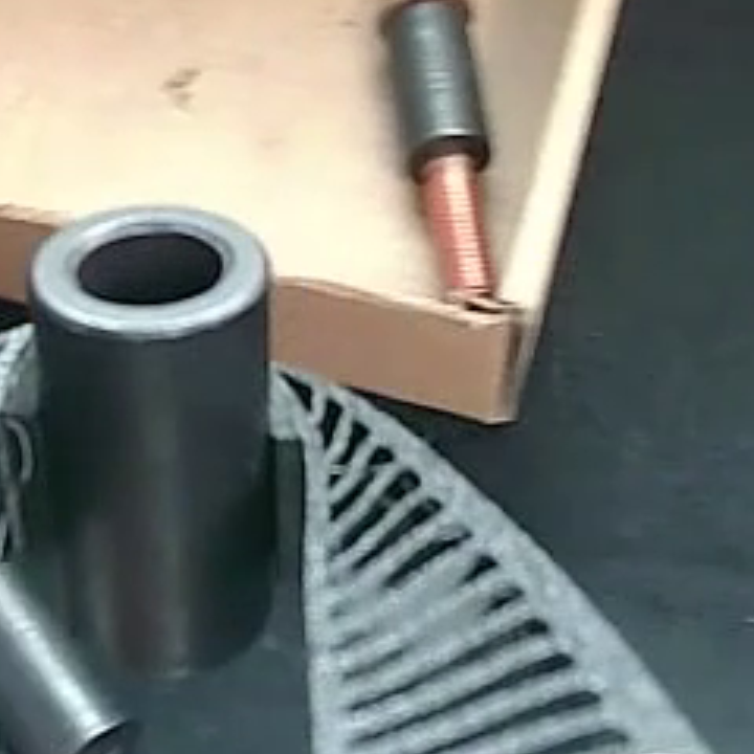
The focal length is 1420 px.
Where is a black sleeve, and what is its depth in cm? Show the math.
Position in the image: (146, 485)
Endpoints: (150, 205), (150, 680)
Span in the image = 680 - 205 = 475 px
Physical span ~ 4.1 cm
Distance from the camera = focal length * physical span / span in the image = 1420 * 4.1 / 475 = 12.3 cm
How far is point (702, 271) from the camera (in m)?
0.269
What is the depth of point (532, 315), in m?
0.226
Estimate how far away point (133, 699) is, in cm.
23.9
